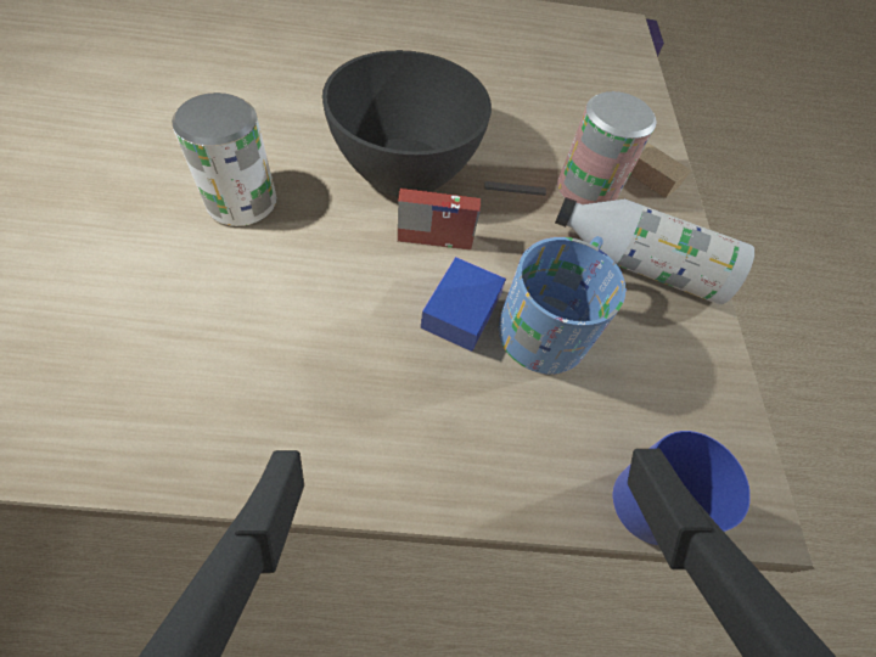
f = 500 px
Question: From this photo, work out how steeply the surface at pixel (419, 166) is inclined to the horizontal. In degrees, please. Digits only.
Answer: 81

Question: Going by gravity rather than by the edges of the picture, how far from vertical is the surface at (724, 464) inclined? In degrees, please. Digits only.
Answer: 0

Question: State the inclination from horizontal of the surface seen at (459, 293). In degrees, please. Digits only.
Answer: 0

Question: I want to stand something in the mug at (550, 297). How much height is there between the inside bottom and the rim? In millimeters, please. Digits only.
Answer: 83

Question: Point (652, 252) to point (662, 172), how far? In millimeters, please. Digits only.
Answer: 163

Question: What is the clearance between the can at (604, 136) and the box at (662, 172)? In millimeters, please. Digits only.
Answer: 33

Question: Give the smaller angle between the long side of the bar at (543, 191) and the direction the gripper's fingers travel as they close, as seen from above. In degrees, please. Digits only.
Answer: 3

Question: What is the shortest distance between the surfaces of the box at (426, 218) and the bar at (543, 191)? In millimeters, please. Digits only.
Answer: 81

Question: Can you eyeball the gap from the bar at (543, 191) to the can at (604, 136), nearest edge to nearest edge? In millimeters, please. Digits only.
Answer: 15

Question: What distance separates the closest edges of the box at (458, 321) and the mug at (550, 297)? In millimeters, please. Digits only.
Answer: 9

